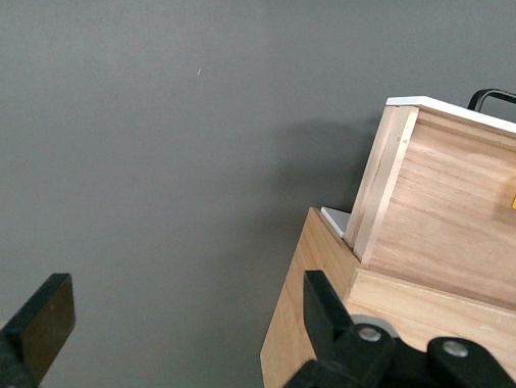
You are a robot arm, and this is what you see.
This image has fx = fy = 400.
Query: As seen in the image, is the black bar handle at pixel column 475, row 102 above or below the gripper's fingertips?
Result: Above.
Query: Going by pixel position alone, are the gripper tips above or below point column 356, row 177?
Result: Below.
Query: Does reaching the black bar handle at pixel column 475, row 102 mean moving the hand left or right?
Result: Right.
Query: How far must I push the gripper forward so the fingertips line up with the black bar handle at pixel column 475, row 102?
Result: About 26.7 cm.
